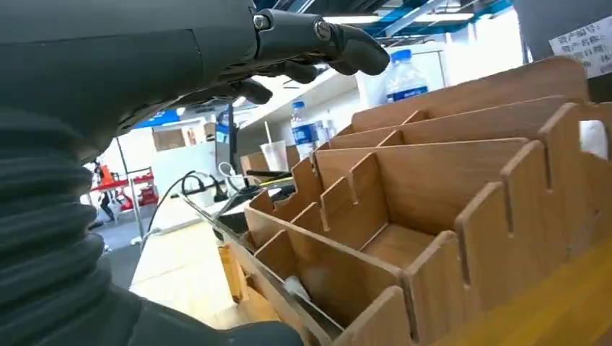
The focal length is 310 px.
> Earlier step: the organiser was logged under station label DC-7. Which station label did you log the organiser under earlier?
Station label DC-7
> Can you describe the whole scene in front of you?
A wooden organiser with several open compartments sits close to the camera, with a dark robotic hand reaching in from the left. Behind it are plastic bottles with blue caps, a white cup and some cables on a table. The background is a bright indoor workspace with ceiling lights and some red equipment off to the left.
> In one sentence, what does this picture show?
A black robotic hand is stretched out beside a brown wooden organiser with many compartments in a bright workspace.
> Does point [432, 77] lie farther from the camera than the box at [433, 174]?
Yes.
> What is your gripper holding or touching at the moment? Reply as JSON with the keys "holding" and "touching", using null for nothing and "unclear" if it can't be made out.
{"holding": null, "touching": "unclear"}
